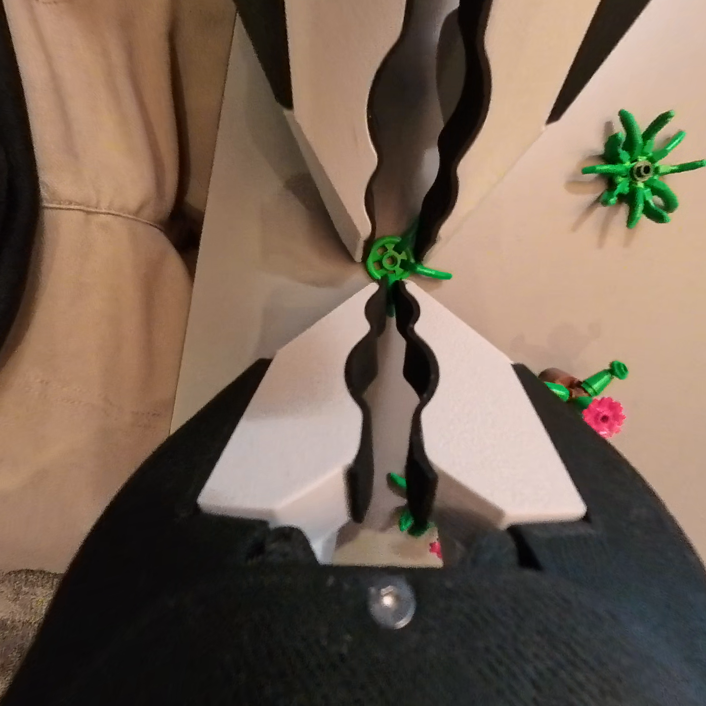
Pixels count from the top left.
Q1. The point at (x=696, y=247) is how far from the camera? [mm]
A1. 156 millimeters

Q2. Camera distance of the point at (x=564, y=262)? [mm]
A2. 157 millimeters

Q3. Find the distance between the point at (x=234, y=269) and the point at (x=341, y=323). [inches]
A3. 2.7 inches

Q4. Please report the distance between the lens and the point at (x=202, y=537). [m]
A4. 0.066 meters

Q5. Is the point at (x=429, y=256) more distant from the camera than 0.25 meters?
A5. no

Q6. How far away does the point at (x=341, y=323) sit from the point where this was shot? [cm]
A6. 10.7 centimeters

